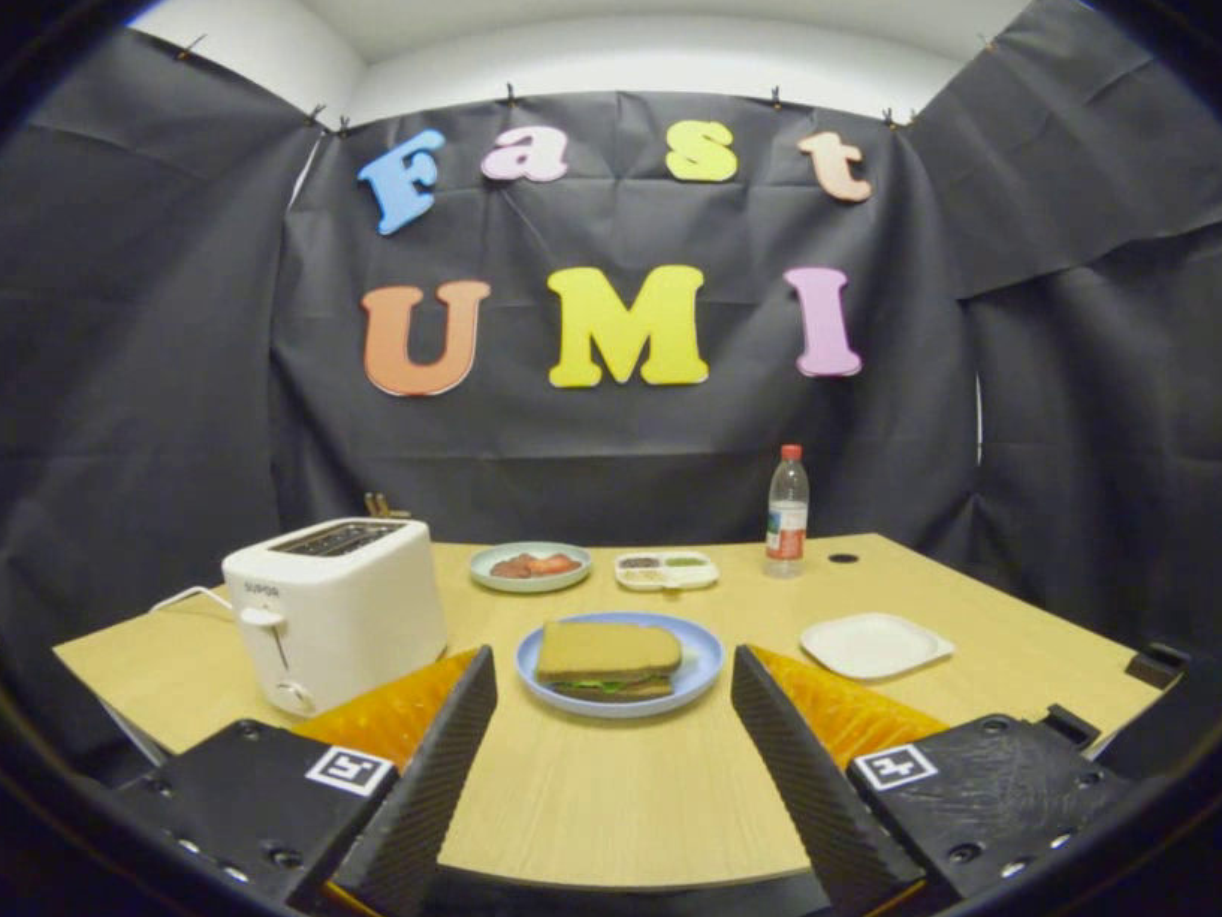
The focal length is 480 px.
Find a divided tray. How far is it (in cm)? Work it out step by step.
Location: (666, 570)
Edge pixels: (615, 571), (718, 571)
Apparent span = 718 - 615 = 103 px
Real span ≈ 16.2 cm
Distance = focal length * real span / apparent span = 480 * 16.2 / 103 = 75.5 cm
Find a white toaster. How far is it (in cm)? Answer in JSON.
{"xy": [337, 609], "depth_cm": 26.8}
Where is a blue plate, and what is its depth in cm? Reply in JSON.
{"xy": [691, 676], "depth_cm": 38.9}
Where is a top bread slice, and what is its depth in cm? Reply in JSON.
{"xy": [611, 651], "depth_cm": 40.0}
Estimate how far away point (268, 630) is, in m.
0.25
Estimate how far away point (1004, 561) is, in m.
0.87
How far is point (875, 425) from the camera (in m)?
1.07
